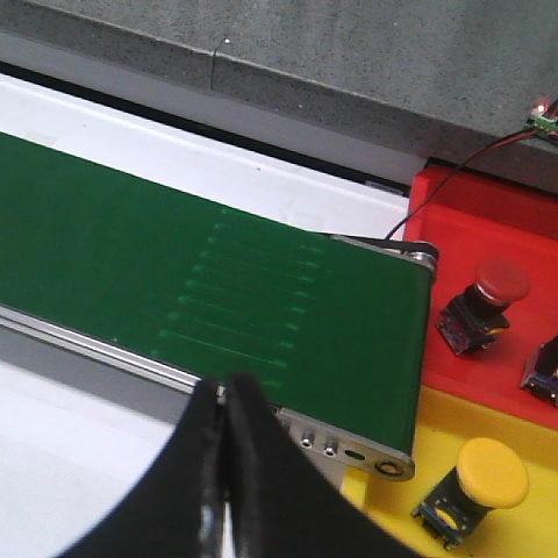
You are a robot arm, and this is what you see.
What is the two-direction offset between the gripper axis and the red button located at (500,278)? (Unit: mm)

right: 192 mm, then down: 79 mm

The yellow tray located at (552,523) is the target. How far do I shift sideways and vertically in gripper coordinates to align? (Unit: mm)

right: 209 mm, then down: 213 mm

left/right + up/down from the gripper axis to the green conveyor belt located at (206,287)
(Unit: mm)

left: 14 mm, then down: 77 mm

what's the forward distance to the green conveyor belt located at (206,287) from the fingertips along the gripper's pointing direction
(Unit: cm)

about 25.4 cm

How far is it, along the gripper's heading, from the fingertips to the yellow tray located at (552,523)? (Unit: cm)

about 19.1 cm

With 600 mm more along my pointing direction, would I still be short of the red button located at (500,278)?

no

